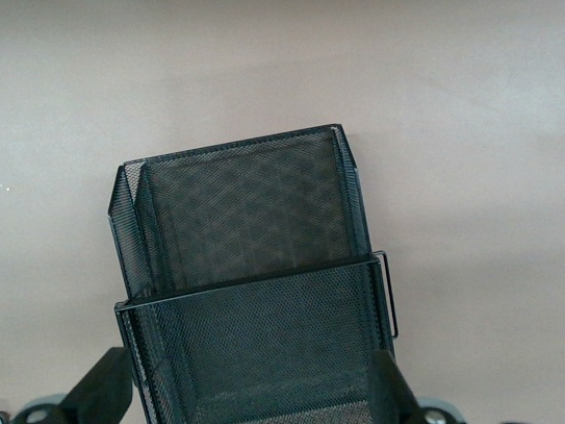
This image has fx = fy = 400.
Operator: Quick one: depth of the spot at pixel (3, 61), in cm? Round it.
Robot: ~48 cm
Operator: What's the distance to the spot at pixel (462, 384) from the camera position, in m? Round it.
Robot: ~0.54 m
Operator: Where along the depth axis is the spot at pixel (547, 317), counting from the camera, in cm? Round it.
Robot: ~53 cm
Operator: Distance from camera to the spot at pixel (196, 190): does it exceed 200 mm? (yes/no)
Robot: yes
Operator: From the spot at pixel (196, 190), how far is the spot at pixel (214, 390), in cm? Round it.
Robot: ~26 cm
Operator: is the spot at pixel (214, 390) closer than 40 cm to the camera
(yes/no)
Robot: no
